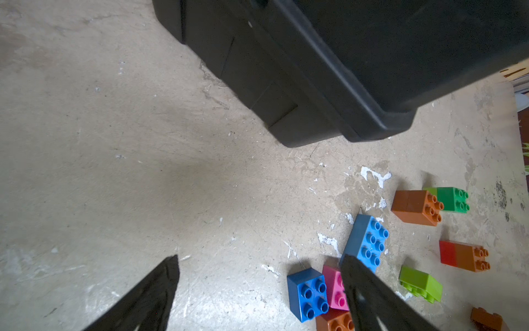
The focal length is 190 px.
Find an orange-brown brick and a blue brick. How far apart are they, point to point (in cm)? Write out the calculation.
Orange-brown brick: at (416, 207), depth ~ 23.5 cm
Blue brick: at (307, 288), depth ~ 16.9 cm
Offset in the image plane ~ 16.3 cm
Depth offset = 23.5 - 16.9 = 6.6 cm
Distance = sqrt(offset in the image plane**2 + depth offset**2) = sqrt(16.3**2 + 6.6**2) = 17.6 cm
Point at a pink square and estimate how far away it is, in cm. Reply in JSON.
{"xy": [337, 299], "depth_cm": 18.0}
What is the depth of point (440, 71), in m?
0.074
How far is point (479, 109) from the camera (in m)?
0.425
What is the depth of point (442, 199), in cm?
27.1
